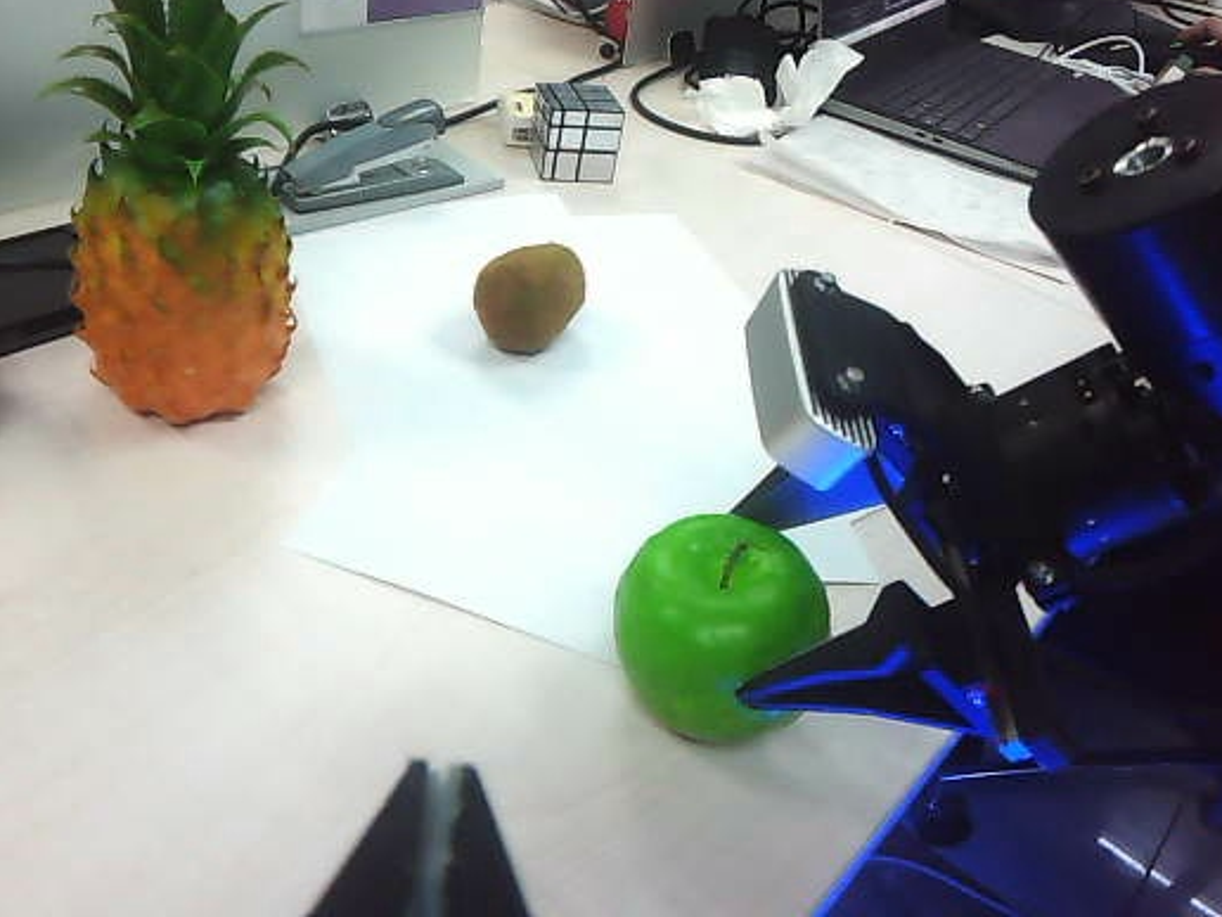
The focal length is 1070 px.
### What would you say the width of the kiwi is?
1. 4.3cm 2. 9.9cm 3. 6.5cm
3

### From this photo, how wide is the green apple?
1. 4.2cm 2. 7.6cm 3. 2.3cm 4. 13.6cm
2

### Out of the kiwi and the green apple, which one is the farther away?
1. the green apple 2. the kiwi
2

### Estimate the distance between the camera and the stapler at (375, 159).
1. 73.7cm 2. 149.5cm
1

